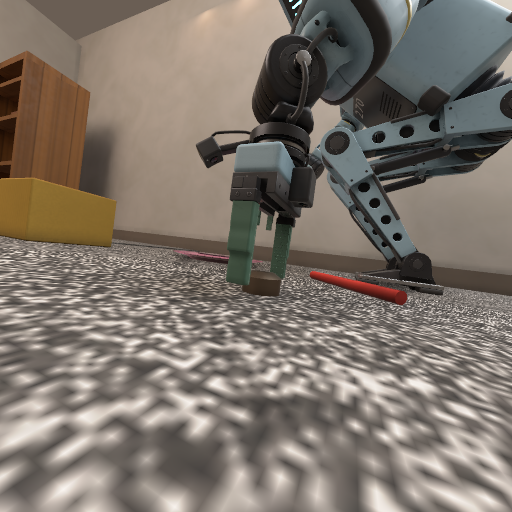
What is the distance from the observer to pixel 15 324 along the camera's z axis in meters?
0.096

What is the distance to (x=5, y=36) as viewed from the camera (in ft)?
6.893

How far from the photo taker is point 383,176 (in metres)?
0.814

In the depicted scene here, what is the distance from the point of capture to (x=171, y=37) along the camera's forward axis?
2.086 meters

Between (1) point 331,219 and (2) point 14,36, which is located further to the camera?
(2) point 14,36

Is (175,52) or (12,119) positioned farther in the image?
(175,52)

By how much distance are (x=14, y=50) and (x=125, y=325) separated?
3.658 metres

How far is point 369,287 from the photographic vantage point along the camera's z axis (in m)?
0.352

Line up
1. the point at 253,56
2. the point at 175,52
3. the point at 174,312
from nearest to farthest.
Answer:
1. the point at 174,312
2. the point at 253,56
3. the point at 175,52

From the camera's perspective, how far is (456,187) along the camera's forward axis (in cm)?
121.7

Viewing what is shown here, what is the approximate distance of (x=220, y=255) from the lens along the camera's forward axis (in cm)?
69.8

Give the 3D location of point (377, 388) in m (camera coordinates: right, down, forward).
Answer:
(0.045, 0.049, 0.083)

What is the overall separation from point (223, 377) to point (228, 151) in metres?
0.252

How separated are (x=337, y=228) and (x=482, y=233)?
712mm

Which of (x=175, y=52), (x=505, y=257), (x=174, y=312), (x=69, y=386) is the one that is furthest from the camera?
(x=175, y=52)

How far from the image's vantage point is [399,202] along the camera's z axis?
1.318m

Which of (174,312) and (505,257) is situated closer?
(174,312)

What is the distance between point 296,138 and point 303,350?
0.208 metres

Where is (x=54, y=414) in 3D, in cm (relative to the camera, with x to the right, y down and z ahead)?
(-4.7, 3.7, 5.3)

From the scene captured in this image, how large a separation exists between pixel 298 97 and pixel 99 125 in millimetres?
3100

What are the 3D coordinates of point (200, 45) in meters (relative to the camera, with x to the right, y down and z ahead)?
(-0.481, -1.825, 1.948)

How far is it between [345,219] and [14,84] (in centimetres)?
271.7

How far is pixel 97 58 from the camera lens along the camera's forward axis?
251.5 cm
